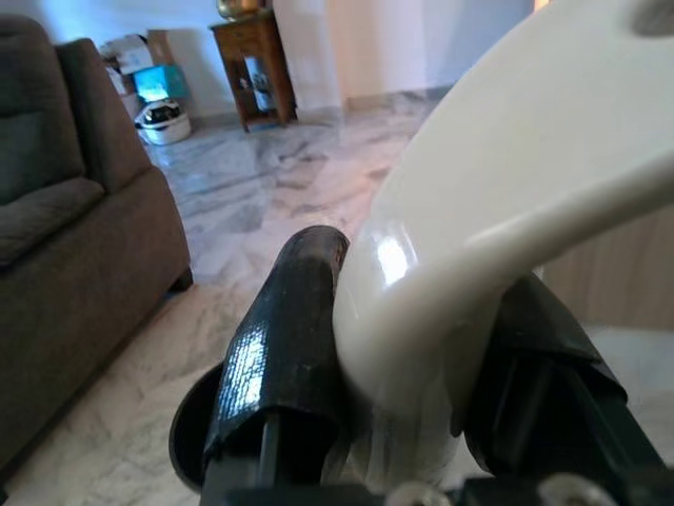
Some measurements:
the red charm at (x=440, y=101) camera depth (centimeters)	can't see any red charm
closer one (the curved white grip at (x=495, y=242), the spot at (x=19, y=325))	curved white grip at (x=495, y=242)
